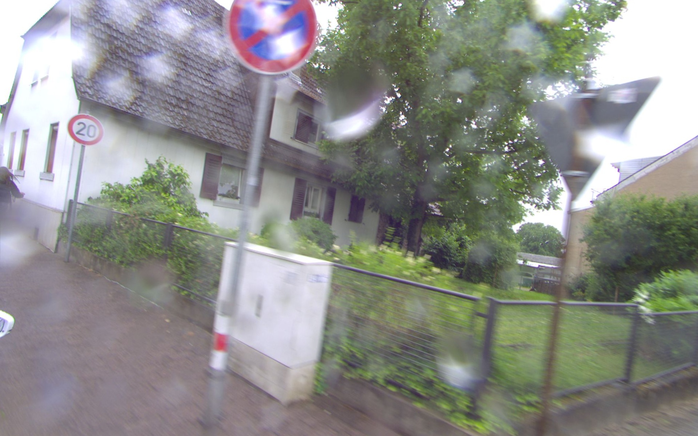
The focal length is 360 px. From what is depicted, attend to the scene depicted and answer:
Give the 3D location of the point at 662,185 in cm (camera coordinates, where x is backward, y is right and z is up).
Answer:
(-2149, 1866, 241)

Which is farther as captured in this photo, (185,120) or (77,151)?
(185,120)

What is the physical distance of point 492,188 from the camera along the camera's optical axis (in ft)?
31.2

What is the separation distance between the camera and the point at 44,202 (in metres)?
9.18

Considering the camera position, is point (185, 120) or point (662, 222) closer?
point (185, 120)

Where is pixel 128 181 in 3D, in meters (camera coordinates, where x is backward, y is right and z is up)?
(-8.91, -5.53, 1.10)

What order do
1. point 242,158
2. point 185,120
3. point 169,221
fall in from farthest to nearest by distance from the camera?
point 242,158, point 185,120, point 169,221

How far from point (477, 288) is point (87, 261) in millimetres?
12600

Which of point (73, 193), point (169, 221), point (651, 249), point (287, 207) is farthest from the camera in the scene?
point (651, 249)

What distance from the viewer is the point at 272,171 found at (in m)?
12.3

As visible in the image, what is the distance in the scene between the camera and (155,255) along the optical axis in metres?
5.39

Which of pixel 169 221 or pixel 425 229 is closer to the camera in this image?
pixel 169 221

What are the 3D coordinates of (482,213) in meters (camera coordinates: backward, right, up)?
(-14.25, 5.22, 0.54)

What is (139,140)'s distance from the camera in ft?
29.5

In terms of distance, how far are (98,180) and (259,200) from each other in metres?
4.56

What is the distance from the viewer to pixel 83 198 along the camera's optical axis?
8.20m

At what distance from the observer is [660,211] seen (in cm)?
1328

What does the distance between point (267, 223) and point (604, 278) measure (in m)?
14.1

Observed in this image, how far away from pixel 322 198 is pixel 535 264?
27.2m

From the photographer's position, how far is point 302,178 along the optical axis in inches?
525

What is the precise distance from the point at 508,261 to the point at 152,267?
15359 mm

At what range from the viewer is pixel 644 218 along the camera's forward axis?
1354 centimetres

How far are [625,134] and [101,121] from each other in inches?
354
